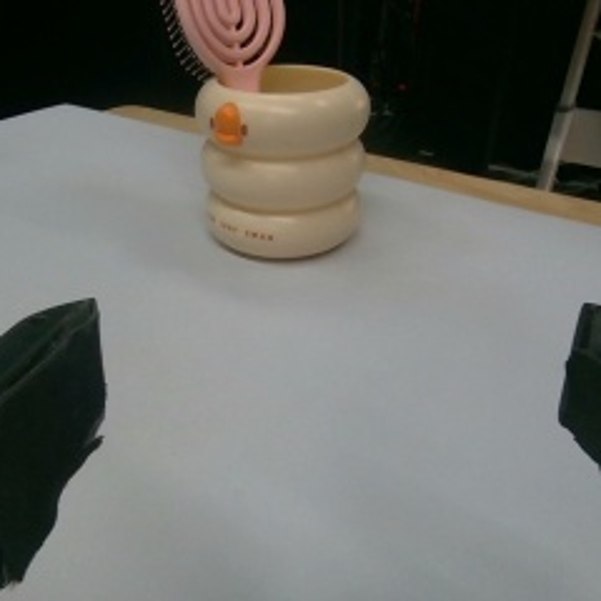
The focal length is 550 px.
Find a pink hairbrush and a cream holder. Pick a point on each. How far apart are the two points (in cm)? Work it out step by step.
Pink hairbrush: pixel (224, 31), depth ~ 29.2 cm
Cream holder: pixel (284, 156), depth ~ 29.8 cm
Difference in the image plane ~ 7.4 cm
Depth difference = 29.8 - 29.2 = 0.6 cm
Straight-line distance = sqrt(difference in the image plane**2 + depth difference**2) = sqrt(7.4**2 + 0.6**2) = 7.4 cm
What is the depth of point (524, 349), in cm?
26.4
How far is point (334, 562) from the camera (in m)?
0.176
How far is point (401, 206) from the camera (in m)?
0.405
